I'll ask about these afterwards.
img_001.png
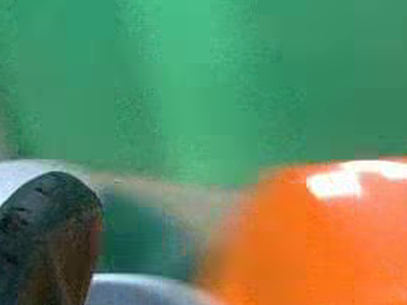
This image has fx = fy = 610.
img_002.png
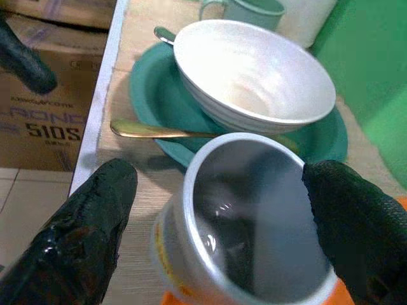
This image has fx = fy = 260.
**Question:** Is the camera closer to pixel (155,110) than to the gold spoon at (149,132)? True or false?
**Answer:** False.

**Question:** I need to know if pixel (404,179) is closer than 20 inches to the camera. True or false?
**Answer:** True.

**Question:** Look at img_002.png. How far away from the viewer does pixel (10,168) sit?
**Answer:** 33.0 inches.

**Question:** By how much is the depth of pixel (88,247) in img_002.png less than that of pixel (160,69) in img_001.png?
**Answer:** 13.9 inches.

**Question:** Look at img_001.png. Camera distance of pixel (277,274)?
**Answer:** 9.1 inches.

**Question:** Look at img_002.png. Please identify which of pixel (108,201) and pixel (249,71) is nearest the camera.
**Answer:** Pixel (108,201).

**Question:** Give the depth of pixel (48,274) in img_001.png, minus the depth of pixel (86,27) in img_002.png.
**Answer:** -21.3 inches.

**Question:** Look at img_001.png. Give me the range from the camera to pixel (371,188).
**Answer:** 10.4 inches.

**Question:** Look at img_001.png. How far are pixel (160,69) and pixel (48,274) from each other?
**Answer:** 13.5 inches.

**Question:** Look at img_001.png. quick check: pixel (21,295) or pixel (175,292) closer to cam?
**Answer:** Pixel (21,295).

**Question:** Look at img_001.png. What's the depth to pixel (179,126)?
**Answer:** 16.8 inches.

